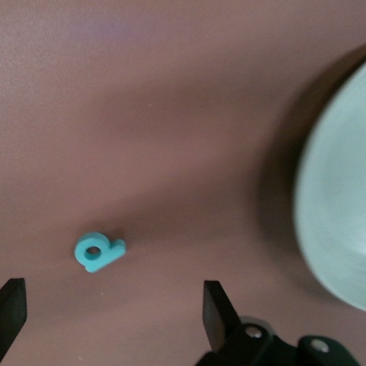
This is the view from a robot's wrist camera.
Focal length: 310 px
Q: am i left of the green plate at 352,222
Write 1 for yes and 0 for no.
A: 1
Q: vertical gripper-frame offset to the green plate at 352,222 in centimeters? Tell me briefly.
A: Estimate: 2.2 cm up.
Q: Approach-axis distance from fingertips to the green plate at 352,222, please. Report lengths in centimeters. Tell me briefly.
A: 4.8 cm forward.
